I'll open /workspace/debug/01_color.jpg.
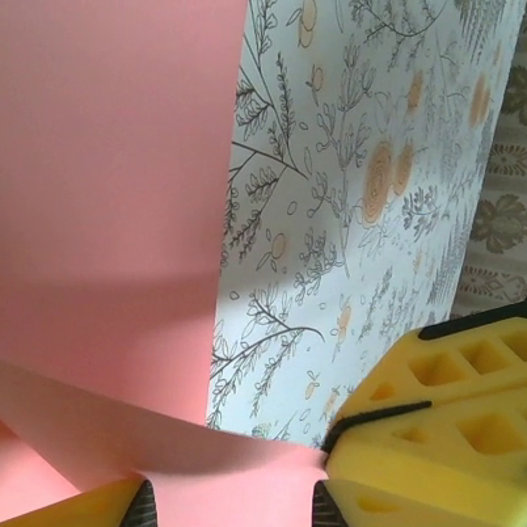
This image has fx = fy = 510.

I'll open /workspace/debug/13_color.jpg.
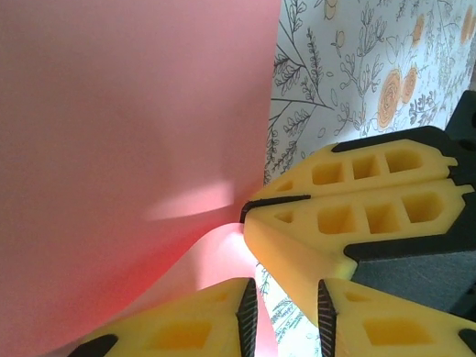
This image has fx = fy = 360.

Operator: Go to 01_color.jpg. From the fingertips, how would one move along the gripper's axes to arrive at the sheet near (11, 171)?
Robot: 3.7 centimetres left, 5.7 centimetres up and 1.6 centimetres forward
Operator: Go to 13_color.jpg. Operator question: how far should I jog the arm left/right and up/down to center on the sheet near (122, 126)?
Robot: 3.8 centimetres left and 4.4 centimetres up
